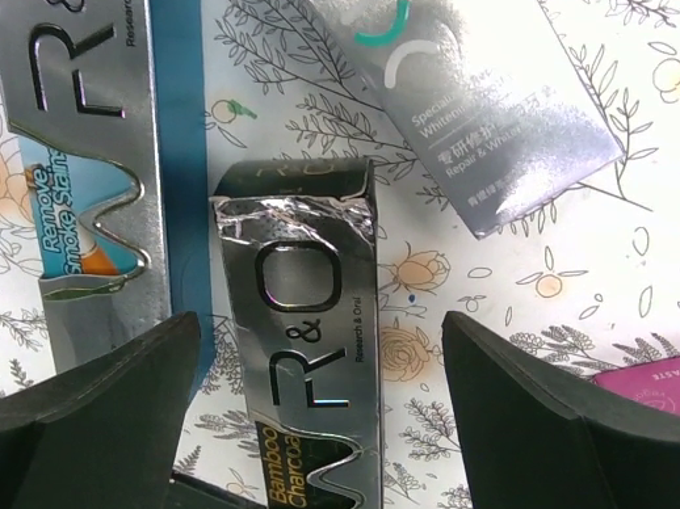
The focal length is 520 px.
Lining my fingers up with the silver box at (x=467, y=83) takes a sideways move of 37 millimeters right.
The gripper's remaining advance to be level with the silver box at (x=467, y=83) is 34 millimeters.
